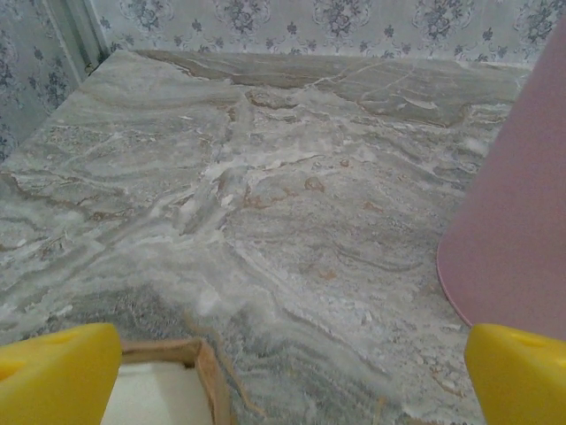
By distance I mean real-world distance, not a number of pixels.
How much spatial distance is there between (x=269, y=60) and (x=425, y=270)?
29.8 centimetres

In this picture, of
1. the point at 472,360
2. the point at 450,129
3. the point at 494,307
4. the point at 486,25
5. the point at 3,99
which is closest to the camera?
the point at 472,360

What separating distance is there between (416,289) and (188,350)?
12.7 centimetres

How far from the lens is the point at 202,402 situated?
11.5 cm

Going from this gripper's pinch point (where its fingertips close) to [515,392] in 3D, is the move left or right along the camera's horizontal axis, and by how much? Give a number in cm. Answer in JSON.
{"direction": "right", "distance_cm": 4.8}

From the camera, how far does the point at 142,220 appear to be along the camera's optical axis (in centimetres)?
22.1

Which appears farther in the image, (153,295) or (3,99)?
(3,99)

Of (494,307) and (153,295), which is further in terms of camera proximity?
(153,295)

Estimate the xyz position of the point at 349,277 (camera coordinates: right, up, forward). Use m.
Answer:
(0.034, -0.036, 0.191)

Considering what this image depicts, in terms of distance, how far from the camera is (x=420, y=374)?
6.15 inches

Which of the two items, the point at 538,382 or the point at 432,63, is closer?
the point at 538,382

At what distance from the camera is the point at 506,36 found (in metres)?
0.41

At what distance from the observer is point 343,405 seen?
0.483 feet

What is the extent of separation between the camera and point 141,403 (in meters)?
0.11

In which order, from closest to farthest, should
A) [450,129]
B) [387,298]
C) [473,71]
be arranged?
[387,298] → [450,129] → [473,71]

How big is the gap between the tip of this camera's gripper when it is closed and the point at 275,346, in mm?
78

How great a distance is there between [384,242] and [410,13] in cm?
32.1

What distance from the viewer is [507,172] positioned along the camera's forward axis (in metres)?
0.14

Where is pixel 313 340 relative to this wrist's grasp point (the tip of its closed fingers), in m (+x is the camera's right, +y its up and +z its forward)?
(0.011, -0.026, 0.074)

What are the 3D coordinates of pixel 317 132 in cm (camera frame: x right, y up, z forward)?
(2.5, 6.7, 28.9)

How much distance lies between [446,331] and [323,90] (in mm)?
249

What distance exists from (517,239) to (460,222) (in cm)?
4.6

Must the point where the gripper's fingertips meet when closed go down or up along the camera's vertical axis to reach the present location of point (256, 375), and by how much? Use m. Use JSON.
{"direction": "down", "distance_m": 0.038}

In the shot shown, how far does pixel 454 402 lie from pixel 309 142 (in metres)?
0.20

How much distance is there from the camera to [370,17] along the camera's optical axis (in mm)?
401

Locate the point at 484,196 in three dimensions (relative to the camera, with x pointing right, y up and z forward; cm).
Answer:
(9.0, 0.8, 15.7)

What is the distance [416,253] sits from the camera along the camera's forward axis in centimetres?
20.3
